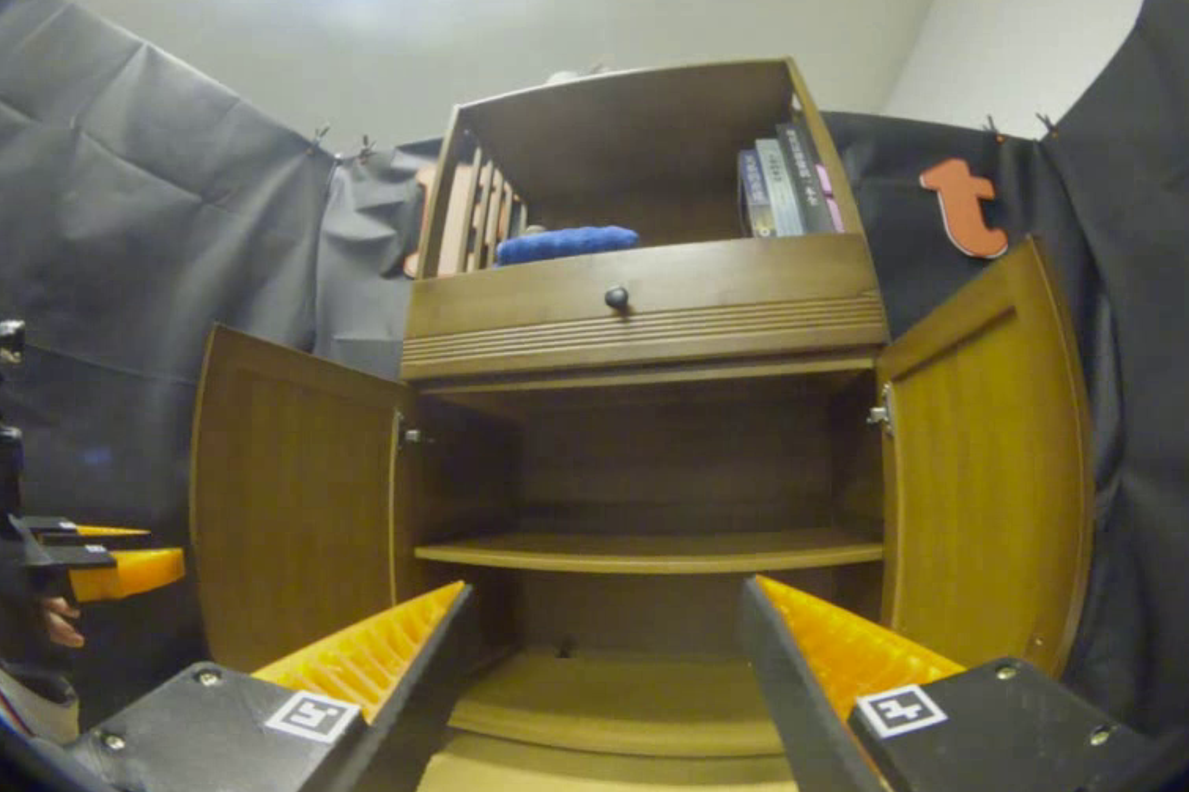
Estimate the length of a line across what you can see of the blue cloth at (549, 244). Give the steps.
Real size ≈ 18.0 cm
Endpoints: (496, 252), (635, 232)
Apparent size = √((635 − 496)² + (252 − 232)²) = 140 px
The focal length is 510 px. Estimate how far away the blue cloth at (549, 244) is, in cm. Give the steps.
Depth = focal length × real size / apparent size = 510 × 18.0 / 140 = 65.6 cm
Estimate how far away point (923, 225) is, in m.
0.89
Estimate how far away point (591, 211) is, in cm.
107.1
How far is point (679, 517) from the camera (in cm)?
83.2
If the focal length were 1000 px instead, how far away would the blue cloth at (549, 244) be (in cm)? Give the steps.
Depth = focal length × real size / apparent size = 1000 × 18.0 / 140 = 128.6 cm
